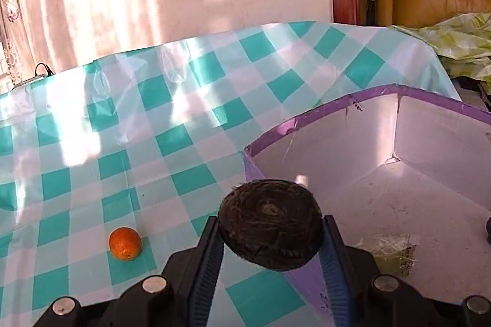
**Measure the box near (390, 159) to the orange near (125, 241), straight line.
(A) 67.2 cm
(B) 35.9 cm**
(B) 35.9 cm

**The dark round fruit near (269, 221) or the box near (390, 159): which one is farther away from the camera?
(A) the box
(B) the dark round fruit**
(A) the box

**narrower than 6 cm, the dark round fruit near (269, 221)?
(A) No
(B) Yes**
(B) Yes

